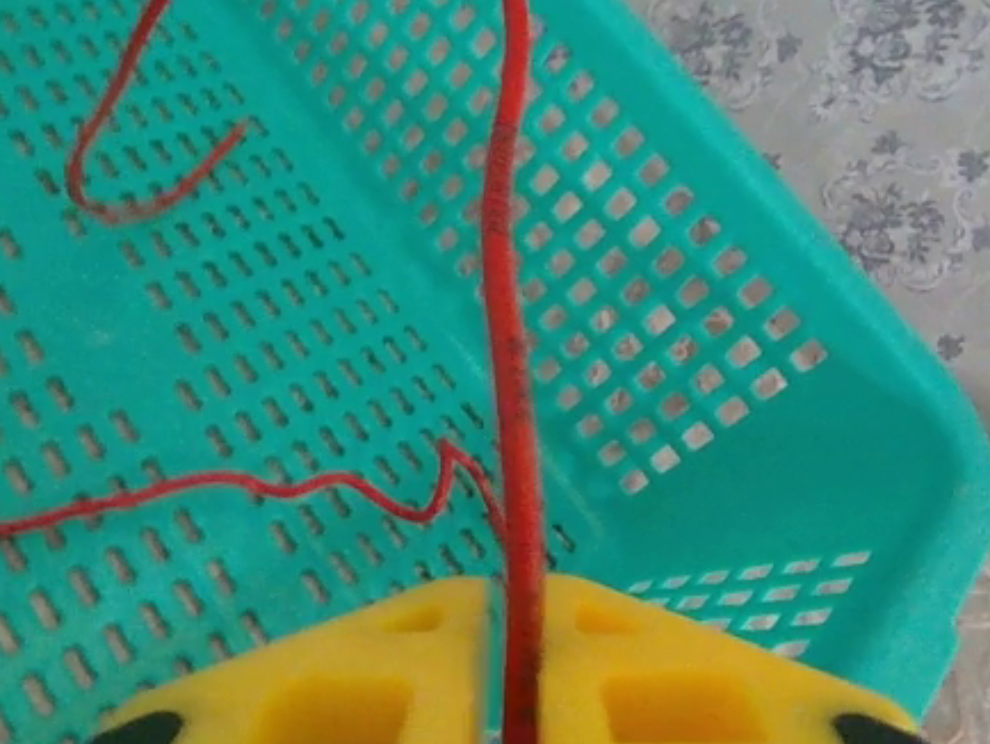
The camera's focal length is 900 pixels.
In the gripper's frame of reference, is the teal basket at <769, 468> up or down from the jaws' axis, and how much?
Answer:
0.073 m down
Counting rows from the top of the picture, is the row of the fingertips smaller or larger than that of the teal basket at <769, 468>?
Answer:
larger
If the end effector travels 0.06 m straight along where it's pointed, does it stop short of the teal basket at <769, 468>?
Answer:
yes
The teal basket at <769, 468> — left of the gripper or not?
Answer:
no
